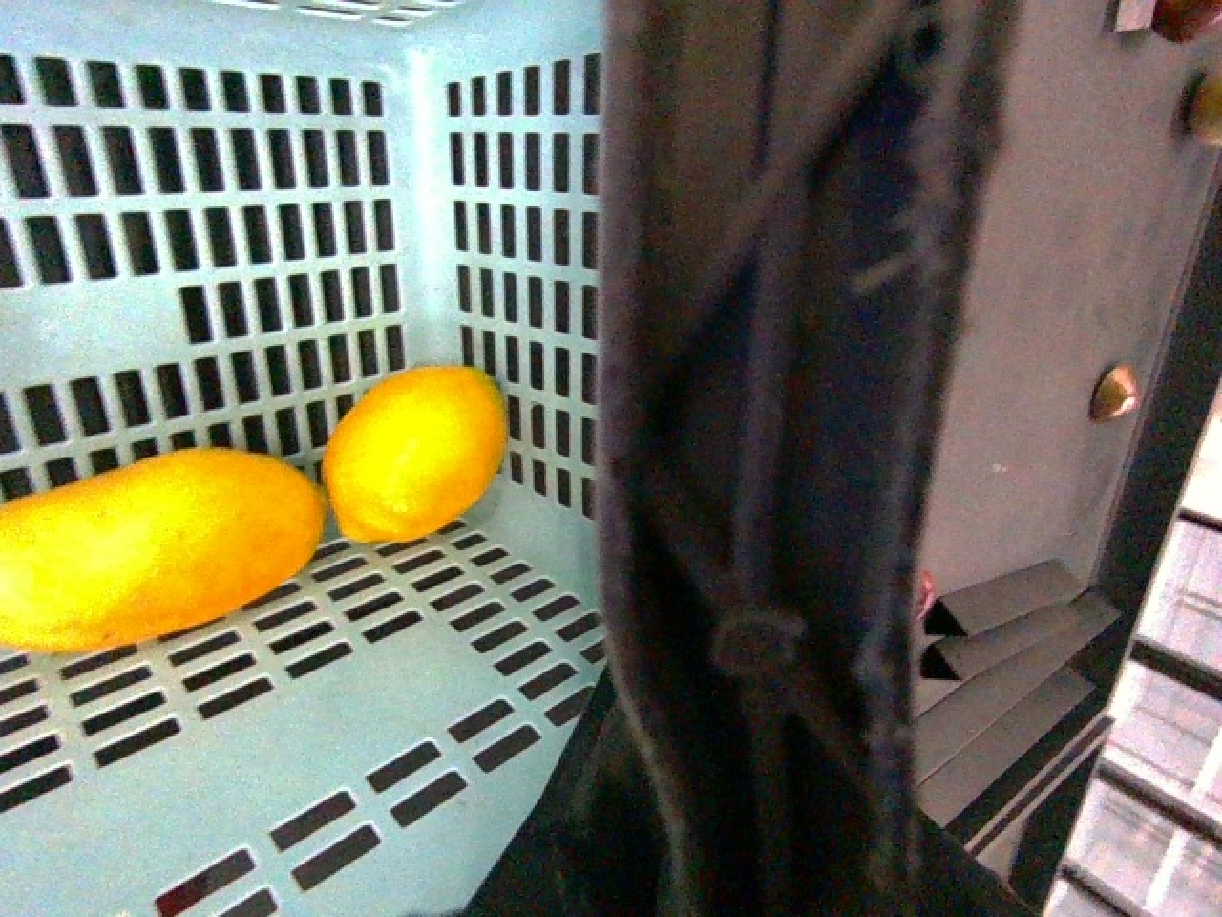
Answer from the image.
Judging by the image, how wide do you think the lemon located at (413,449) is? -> 72 mm
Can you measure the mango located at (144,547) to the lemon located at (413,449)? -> 94 mm
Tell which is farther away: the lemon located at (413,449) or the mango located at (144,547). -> the lemon
